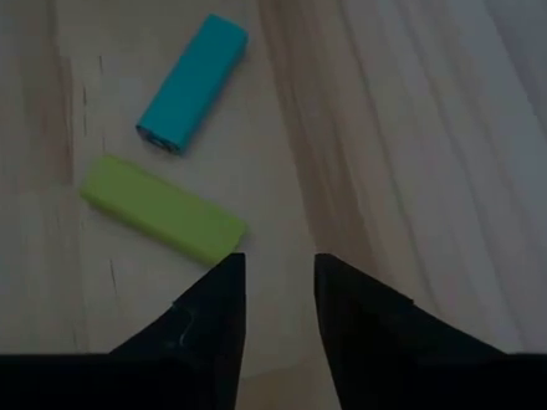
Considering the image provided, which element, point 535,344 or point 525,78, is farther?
point 525,78

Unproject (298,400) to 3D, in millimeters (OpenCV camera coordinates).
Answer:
(11, 86, 178)

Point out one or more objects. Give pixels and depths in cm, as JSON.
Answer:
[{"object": "yellow-green block", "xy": [162, 208], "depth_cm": 17.8}]

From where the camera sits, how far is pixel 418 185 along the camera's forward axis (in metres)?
0.215

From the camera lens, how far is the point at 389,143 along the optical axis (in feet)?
0.721

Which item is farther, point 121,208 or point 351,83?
point 351,83

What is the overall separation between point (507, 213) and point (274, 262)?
12.7cm

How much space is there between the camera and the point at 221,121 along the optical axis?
209 mm

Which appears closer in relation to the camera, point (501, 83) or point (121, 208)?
point (121, 208)

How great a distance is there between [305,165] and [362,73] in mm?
66

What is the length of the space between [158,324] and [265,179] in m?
0.143

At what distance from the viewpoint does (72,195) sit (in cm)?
18.7

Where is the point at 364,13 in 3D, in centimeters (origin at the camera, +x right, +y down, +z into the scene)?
(5.4, -11.4, 24.1)

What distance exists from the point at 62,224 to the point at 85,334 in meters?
0.052

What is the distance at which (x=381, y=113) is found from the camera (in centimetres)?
22.4

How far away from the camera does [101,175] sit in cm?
17.8

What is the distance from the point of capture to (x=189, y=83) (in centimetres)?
19.8

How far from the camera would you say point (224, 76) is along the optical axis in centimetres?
20.6
